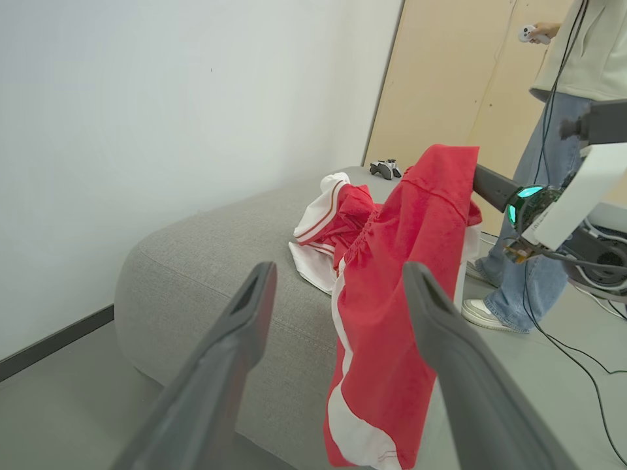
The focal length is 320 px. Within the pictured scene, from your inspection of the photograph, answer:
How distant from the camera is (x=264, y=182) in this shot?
1.255 metres

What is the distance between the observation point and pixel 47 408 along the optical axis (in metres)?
0.640

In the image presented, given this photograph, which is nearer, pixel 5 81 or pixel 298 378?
pixel 298 378

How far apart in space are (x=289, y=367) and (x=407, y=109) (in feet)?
5.761

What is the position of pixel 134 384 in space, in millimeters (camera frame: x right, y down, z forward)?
(-380, 320, 717)

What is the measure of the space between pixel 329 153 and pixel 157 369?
1325 millimetres

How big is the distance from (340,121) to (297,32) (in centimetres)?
59.6

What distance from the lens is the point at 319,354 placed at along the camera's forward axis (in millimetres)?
430

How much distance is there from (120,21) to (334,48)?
0.905 meters

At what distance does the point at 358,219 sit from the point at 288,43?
2.816 ft

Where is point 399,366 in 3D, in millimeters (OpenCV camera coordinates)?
(73, 112, 269)

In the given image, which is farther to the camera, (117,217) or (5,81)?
(117,217)

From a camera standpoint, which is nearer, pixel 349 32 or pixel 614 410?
pixel 614 410

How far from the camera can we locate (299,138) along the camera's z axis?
135.1cm

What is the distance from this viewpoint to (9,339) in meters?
0.665

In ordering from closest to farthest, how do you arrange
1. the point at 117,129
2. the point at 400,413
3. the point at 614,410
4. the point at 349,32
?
the point at 400,413, the point at 117,129, the point at 614,410, the point at 349,32

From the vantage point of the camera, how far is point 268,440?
489 mm

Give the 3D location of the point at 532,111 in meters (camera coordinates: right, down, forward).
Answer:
(1.149, -0.652, 1.549)

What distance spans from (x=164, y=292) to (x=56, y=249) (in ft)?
1.132

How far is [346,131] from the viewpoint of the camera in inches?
69.01

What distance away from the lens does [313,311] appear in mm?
459

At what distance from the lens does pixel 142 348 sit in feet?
1.831

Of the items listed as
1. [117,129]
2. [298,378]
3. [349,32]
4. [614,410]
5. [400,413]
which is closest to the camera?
[400,413]
